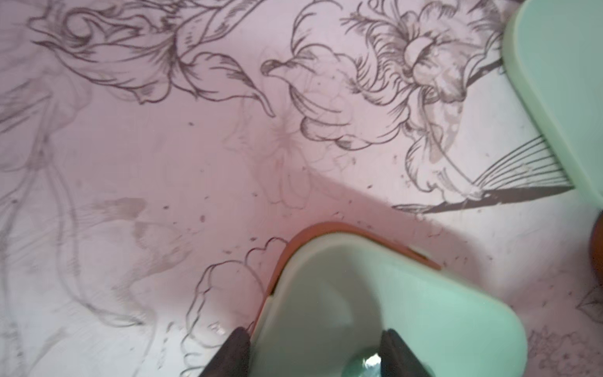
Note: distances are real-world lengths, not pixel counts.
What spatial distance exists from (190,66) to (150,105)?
22 mm

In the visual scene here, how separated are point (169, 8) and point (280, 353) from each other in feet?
0.424

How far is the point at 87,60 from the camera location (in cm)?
10.7

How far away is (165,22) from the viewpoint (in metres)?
0.109

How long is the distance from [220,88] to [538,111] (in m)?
0.149

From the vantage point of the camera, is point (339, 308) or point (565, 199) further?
point (565, 199)

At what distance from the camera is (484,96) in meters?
0.121

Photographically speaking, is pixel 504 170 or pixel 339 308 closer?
pixel 339 308

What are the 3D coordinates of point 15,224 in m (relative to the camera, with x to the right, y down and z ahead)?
(-0.112, 0.014, 0.109)

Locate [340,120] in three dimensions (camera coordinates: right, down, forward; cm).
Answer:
(1.7, -2.8, 11.6)

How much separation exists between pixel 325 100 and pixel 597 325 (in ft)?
0.610

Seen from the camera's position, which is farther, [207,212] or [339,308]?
[207,212]

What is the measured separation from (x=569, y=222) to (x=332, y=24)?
0.494 ft

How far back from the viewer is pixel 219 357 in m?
0.079

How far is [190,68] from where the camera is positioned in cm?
11.1

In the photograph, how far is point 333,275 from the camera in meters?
0.090

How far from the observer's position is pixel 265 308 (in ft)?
0.306

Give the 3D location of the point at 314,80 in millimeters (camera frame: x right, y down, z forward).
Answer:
(6, -43, 115)

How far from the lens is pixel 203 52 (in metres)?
0.110

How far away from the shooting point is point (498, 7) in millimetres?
119

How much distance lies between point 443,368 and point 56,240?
160 mm
